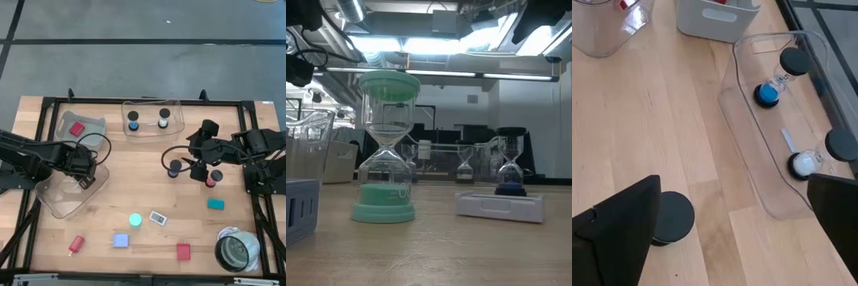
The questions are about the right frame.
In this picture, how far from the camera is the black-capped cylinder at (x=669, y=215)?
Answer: Depth: 9.5 in.
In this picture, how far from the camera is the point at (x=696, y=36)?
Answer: Depth: 18.4 in.
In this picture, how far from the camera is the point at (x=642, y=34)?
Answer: Depth: 17.3 in.
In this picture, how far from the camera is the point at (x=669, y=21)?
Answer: Depth: 18.4 in.
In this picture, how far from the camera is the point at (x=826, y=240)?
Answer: Depth: 15.1 in.
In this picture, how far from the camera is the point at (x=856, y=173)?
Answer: Depth: 17.6 in.
